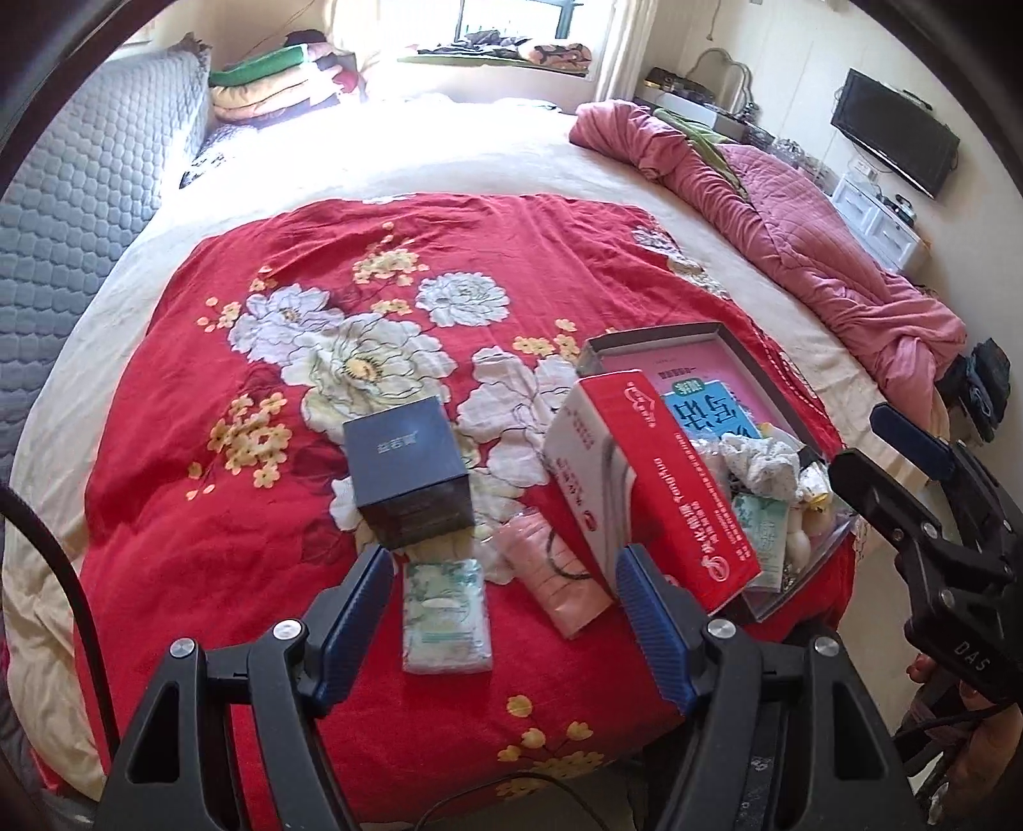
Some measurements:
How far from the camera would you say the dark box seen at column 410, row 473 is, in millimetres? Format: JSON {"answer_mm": 235}
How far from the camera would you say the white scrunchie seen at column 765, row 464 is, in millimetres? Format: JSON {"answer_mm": 248}
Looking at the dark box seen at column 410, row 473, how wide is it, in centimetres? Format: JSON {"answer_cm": 7.1}
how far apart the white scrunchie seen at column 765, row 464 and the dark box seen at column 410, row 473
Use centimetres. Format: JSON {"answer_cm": 25.2}
